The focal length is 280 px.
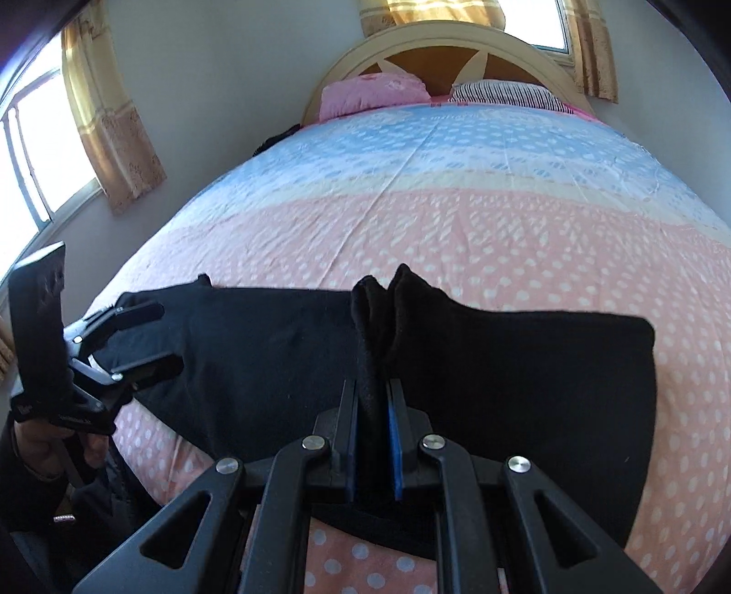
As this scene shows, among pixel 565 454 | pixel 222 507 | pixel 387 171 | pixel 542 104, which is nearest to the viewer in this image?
pixel 222 507

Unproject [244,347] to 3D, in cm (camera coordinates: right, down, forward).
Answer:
(-10.3, 2.7, 21.6)

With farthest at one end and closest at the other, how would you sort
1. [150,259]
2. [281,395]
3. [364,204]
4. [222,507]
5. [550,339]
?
[150,259] > [364,204] > [281,395] > [550,339] > [222,507]

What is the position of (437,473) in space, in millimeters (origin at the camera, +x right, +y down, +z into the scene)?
(19, 43, 66)

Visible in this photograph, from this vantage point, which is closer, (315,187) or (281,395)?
(281,395)

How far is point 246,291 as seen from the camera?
0.266 meters

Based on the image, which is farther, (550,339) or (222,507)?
(550,339)

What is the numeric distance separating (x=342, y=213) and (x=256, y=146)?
2.112 m

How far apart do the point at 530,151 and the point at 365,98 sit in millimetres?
1050

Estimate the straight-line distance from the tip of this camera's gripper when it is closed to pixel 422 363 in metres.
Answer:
0.031

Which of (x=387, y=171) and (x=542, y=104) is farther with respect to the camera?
(x=542, y=104)

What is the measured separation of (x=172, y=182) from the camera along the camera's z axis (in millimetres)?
1249

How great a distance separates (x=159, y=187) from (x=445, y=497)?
185.0cm

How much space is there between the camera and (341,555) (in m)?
0.110

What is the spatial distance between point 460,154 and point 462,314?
0.424 meters

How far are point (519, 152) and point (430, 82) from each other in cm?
133.3

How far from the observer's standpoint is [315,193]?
0.437 metres

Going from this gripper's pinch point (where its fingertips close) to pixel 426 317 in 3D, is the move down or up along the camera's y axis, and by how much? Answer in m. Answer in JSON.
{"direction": "up", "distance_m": 0.035}

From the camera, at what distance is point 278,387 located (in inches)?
7.18

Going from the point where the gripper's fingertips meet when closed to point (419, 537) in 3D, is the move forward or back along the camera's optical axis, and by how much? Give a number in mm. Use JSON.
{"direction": "back", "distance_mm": 32}

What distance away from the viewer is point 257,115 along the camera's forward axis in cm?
168.7

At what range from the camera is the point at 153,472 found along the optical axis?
0.533 ft

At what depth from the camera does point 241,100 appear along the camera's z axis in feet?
5.104

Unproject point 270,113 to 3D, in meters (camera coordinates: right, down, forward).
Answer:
(-0.754, -1.549, 1.660)

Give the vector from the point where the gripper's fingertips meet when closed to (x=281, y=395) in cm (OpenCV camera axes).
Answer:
(-5.9, 1.8, 4.8)

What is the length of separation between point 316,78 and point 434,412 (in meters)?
2.128

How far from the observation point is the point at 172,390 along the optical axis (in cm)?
20.1
